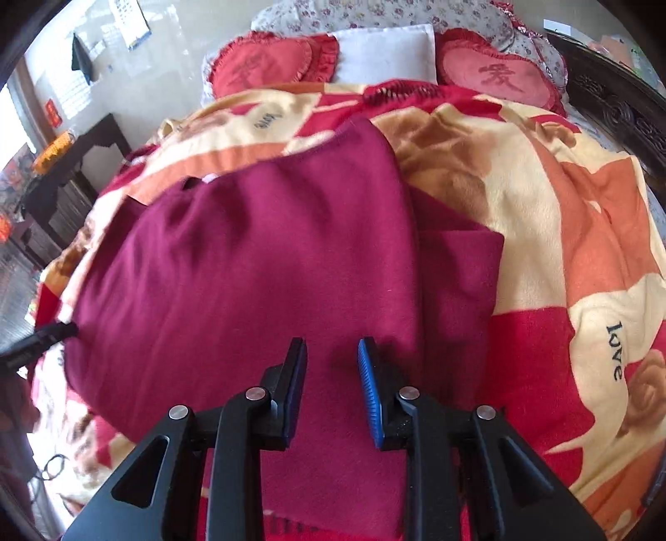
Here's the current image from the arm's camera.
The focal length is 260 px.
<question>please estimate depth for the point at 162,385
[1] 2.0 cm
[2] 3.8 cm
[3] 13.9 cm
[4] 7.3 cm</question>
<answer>3</answer>
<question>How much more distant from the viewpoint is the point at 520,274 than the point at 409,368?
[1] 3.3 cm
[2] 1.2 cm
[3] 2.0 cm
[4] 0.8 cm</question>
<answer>1</answer>
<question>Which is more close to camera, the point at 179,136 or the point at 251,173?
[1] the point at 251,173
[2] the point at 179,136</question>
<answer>1</answer>
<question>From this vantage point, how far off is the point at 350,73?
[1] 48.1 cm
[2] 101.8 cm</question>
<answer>1</answer>
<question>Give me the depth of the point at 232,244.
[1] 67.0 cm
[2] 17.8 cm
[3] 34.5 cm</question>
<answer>2</answer>
